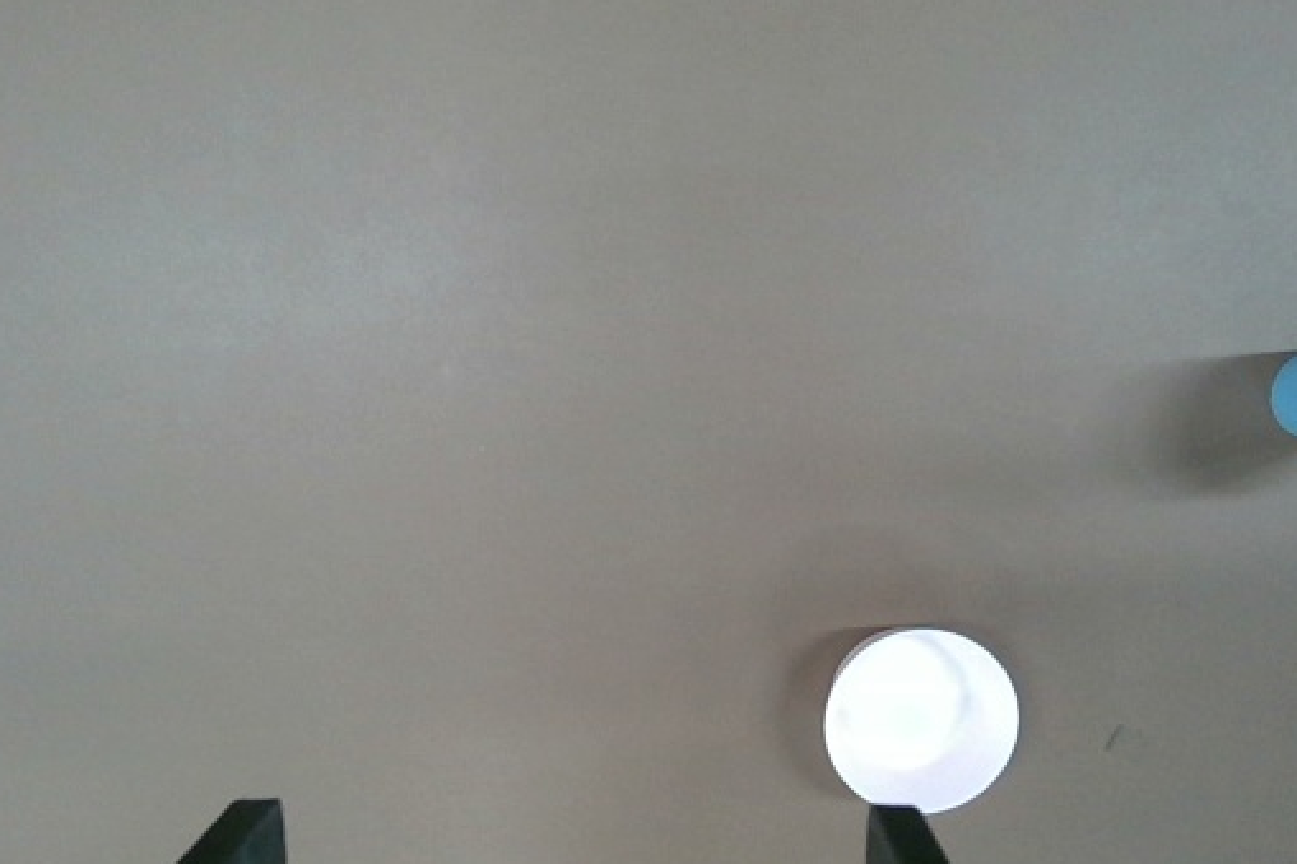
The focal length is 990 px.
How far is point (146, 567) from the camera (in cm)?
64.1
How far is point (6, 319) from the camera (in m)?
0.62
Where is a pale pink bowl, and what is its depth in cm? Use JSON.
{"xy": [921, 720], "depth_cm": 64.0}
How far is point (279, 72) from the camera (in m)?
0.60
